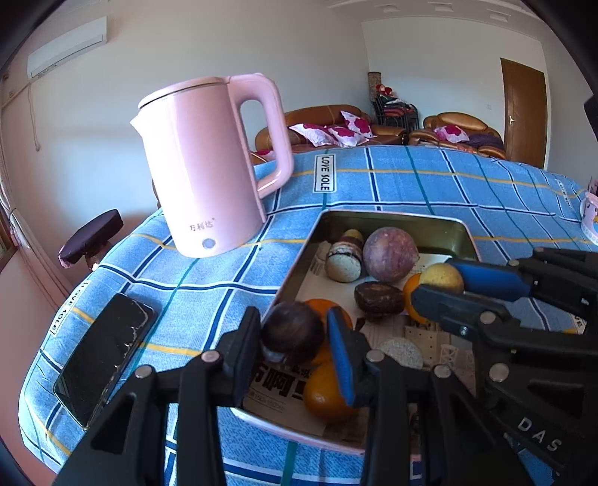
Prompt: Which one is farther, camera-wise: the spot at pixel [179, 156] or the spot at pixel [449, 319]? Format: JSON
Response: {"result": "spot at pixel [179, 156]"}

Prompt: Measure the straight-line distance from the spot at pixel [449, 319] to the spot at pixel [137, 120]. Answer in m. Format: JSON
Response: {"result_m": 0.332}

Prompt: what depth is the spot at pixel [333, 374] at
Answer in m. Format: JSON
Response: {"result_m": 0.109}

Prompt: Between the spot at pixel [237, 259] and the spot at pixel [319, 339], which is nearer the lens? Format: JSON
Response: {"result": "spot at pixel [319, 339]"}

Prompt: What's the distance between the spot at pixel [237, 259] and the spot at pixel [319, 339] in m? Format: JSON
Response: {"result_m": 0.177}

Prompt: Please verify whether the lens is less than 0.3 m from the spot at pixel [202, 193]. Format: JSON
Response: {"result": true}

